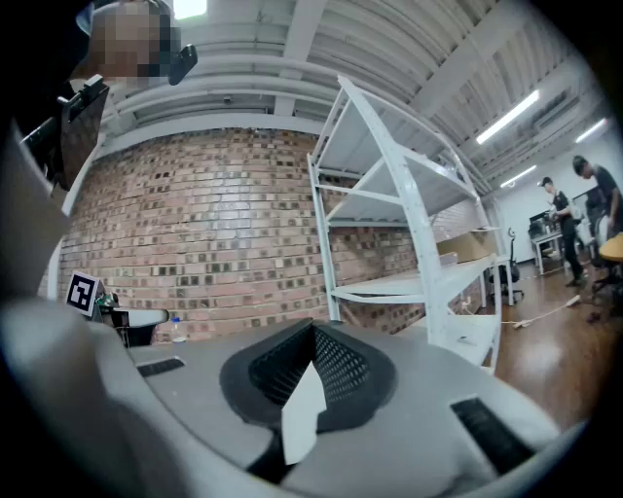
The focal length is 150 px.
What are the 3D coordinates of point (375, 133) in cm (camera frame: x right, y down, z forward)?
(21.6, -35.9, 39.2)

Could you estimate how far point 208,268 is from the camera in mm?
691

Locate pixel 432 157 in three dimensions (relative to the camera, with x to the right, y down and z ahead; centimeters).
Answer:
(101.3, -71.0, 89.1)

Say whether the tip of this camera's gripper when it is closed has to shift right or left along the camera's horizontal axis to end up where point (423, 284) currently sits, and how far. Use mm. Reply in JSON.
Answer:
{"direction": "right", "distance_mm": 283}

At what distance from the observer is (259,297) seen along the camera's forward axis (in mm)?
737

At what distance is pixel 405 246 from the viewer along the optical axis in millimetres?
1194

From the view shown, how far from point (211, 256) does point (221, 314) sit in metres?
0.32

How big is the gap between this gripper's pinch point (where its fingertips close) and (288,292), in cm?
72.6

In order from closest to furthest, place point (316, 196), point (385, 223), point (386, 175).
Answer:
1. point (386, 175)
2. point (316, 196)
3. point (385, 223)

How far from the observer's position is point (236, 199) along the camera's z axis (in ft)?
2.72

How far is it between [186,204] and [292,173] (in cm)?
73.6

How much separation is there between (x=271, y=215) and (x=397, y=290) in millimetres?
759

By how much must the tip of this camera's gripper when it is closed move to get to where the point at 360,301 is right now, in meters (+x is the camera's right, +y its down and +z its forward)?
(0.208, 0.174, 0.432)

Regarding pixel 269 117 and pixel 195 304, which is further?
pixel 269 117

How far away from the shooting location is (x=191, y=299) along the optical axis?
622 mm

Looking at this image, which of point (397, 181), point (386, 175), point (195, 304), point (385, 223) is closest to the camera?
point (397, 181)

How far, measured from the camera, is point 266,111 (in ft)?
4.13

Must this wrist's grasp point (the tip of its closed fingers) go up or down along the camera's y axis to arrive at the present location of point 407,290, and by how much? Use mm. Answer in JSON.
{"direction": "down", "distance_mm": 85}

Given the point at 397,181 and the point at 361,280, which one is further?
the point at 361,280

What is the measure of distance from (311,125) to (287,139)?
1.201ft

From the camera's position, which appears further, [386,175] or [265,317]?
[265,317]

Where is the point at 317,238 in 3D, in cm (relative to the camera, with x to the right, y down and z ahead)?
(5.4, -2.9, 92.9)

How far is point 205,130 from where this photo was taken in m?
0.89

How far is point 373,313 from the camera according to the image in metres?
0.93

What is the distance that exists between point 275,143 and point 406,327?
183.9 centimetres

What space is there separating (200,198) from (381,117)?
115.0 cm

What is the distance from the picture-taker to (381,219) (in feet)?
3.31
